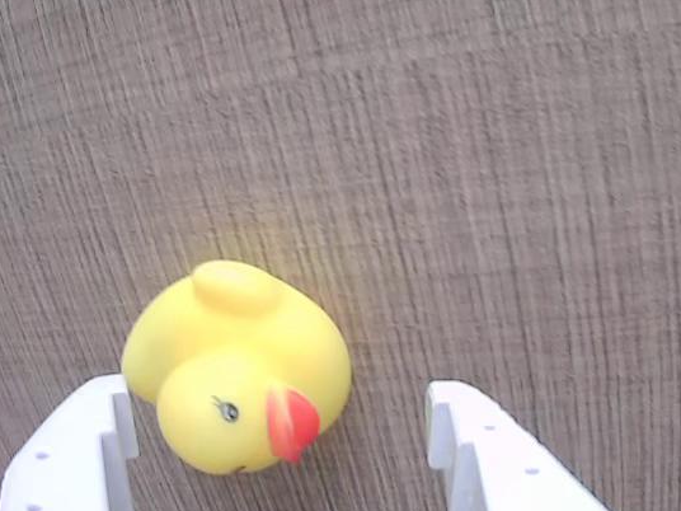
<question>Now find how far the point at (365, 182) is from the point at (638, 318). I need it in inches.</question>
<answer>1.9 inches</answer>
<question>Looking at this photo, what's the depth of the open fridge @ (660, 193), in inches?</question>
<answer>I don't see any open fridge in this image.</answer>
<question>I want to know how far the point at (371, 26) is from the duck @ (236, 369). I need it in inches.</question>
<answer>2.1 inches</answer>
